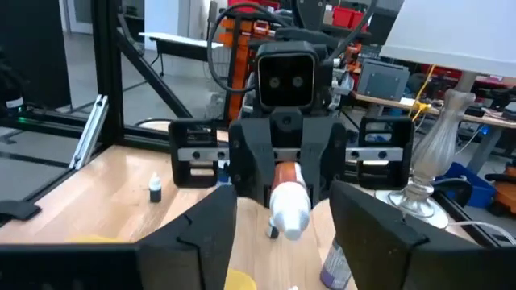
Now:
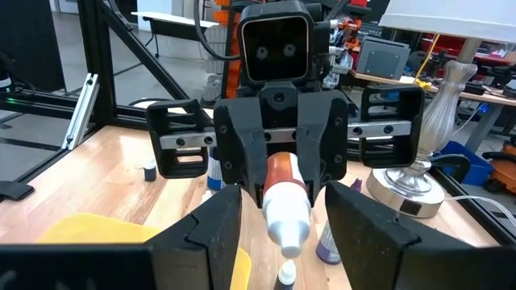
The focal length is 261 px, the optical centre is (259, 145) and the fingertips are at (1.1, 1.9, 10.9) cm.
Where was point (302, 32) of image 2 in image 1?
[309, 67]
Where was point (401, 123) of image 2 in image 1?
[394, 150]
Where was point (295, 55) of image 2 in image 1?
[302, 86]
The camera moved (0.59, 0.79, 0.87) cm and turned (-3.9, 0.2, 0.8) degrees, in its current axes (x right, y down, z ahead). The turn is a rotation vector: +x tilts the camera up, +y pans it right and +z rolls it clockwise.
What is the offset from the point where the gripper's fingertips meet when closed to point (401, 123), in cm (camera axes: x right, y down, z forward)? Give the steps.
Same point in image 1: (394, 150)
Lens distortion: small
Corrected for the turn = (394, 150) rotated by (3.9, -0.2, -0.8) degrees = (393, 130)
Parallax in x = 393 − 401 = -8 px, too small to triangulate
Estimated depth ≈ 17.7 cm
Right of the camera = (x − centre x) × depth / focal length = (401 − 259) × 17.7 / 261 = 9.6 cm
Down from the camera = (y − centre y) × depth / focal length = (123 − 145) × 17.7 / 261 = -1.5 cm
From the fingertips = (right, down, depth) − fingertips = (9.6, -1.5, 17.7) − (1.1, 1.9, 10.9) = (8.5, -3.4, 6.8) cm
Is that point where the fingertips would close? no
